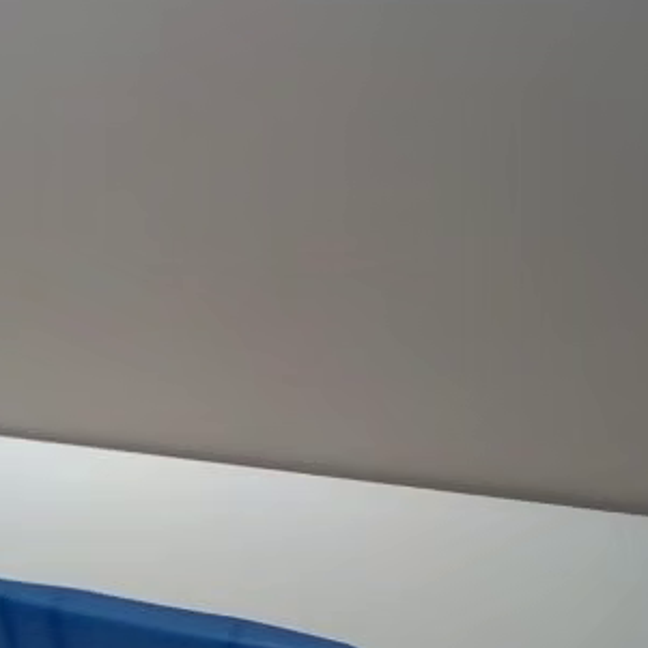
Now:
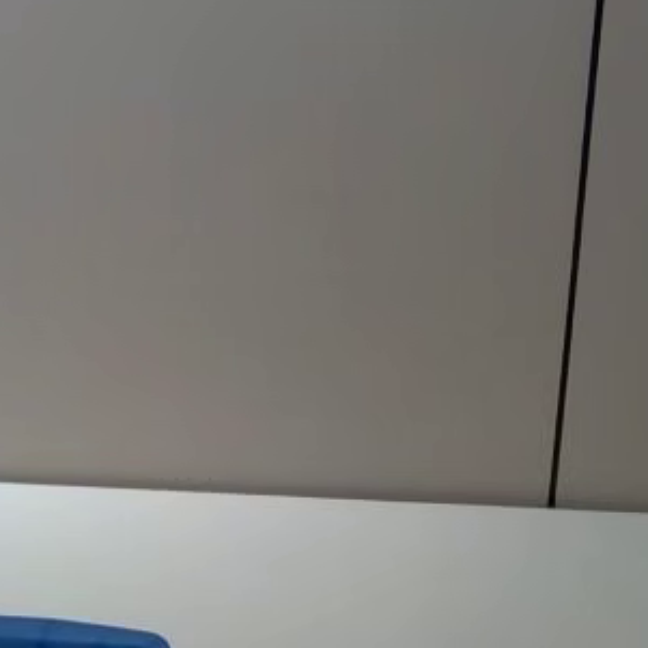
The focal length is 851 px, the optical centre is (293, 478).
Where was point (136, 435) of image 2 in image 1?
[303, 418]
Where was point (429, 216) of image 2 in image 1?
out of view
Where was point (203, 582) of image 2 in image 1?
[373, 580]
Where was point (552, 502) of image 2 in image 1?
out of view
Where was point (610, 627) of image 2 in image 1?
out of view
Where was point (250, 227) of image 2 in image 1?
[447, 203]
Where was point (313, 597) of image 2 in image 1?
[493, 608]
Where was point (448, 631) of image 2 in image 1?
out of view
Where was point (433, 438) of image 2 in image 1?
[628, 442]
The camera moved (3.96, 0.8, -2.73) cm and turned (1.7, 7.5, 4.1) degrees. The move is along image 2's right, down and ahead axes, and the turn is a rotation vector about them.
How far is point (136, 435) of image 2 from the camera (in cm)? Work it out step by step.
In image 1: (303, 418)
Lens distortion: small
Without the rotation = (303, 418) rotated by (-1.7, -7.5, -4.1) degrees = (188, 446)
Shift in x = 188 - 136 = 52 px
Pixels from centre = 188 - 293 = -105 px
Depth = (focal length * move right - pixels from centre * move ahead) / shift = (851 * 3.96 - (-105) * (-2.73)) / 52 = (3369.96 - 286.65) / 52 = 3083.31 / 52 = 59.3 cm
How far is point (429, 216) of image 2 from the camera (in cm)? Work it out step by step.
In image 1: out of view, so can't triangulate
Depth ~ 50.0 cm
